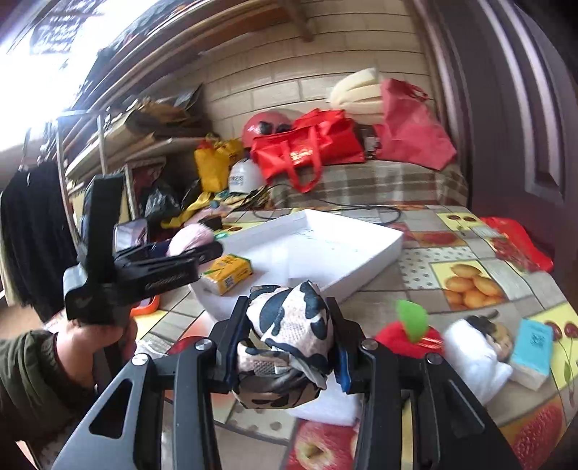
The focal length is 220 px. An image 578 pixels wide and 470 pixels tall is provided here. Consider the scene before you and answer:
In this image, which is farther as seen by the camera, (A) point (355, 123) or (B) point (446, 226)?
(A) point (355, 123)

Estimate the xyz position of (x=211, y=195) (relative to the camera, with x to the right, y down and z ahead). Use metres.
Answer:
(-0.372, -0.245, 1.047)

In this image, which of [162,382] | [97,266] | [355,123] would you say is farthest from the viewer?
[355,123]

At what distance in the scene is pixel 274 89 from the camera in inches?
37.89

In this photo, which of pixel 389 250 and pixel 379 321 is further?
pixel 389 250

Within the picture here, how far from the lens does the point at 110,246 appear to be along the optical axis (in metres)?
0.130

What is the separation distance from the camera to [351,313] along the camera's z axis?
0.245 metres

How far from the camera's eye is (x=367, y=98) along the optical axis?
0.658 m

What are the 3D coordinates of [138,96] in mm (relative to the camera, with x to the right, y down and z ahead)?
(-1153, -1148, 1156)

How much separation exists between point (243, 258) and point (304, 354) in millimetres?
280

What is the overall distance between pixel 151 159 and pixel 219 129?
0.425 meters

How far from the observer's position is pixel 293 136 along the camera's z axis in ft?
2.464

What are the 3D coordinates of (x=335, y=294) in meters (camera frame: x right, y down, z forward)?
(0.056, 0.058, 0.248)

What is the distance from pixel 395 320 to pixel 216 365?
21.4 cm

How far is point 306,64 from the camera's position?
86.2 cm

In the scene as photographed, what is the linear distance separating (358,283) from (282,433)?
7.97 inches

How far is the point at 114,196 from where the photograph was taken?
128 mm

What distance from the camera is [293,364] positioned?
0.245ft

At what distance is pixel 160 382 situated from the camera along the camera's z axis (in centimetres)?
6.1

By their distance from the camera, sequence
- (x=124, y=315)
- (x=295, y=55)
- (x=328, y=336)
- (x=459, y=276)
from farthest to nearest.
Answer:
1. (x=295, y=55)
2. (x=459, y=276)
3. (x=124, y=315)
4. (x=328, y=336)

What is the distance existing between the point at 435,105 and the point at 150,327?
46.95 inches

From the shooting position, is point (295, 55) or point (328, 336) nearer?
point (328, 336)

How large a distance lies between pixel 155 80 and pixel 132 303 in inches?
67.75
